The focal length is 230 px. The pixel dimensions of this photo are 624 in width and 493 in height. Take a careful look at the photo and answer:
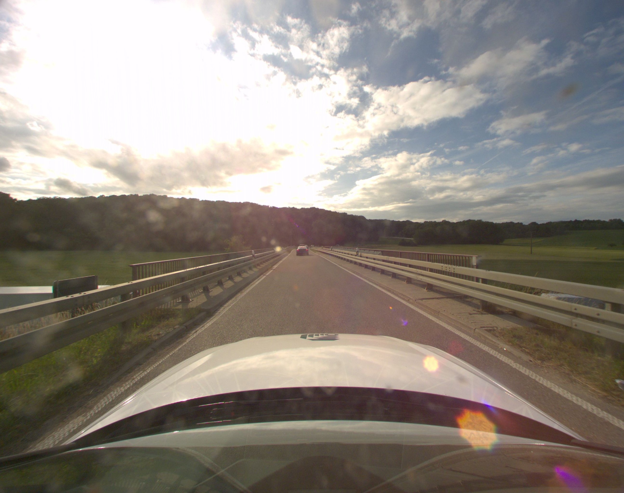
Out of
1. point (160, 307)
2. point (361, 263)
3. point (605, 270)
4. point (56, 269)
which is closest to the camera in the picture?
point (160, 307)

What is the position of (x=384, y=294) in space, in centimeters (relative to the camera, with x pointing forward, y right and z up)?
(661, 193, -138)

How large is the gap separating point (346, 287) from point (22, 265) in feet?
272

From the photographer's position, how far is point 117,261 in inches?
2671

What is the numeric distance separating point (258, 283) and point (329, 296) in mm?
3512

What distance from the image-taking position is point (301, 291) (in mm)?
7205

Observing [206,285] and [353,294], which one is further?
[206,285]

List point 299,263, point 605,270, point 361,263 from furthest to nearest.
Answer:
point 605,270 > point 299,263 > point 361,263

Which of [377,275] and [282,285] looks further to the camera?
[377,275]

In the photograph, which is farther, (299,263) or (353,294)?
(299,263)

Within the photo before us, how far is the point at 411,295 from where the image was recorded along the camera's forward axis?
609cm

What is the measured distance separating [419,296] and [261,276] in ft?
23.6

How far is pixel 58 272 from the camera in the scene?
158ft

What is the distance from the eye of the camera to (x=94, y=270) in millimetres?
51341

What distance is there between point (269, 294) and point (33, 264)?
8253 centimetres

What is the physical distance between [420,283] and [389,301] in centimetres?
237

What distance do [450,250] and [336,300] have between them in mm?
4116

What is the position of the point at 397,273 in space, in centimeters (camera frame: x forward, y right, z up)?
(997, 346, -119)

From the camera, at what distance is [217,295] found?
258 inches

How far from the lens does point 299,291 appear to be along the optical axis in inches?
289

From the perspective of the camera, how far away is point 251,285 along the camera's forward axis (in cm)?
855

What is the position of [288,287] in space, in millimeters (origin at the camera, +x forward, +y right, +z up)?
(7954, -951, -1436)

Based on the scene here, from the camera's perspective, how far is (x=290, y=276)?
10.5m
